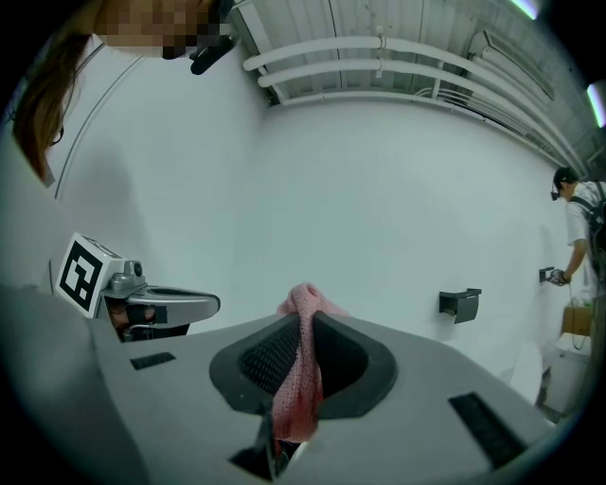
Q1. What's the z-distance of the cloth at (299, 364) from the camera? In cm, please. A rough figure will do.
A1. 9 centimetres

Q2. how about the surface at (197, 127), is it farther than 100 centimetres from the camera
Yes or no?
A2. no

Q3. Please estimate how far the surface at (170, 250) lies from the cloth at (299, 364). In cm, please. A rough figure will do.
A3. 60 centimetres

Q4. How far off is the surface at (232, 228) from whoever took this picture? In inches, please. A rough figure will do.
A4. 29 inches

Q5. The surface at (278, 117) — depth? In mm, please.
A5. 927 millimetres

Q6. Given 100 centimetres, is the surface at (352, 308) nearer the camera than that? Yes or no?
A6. yes

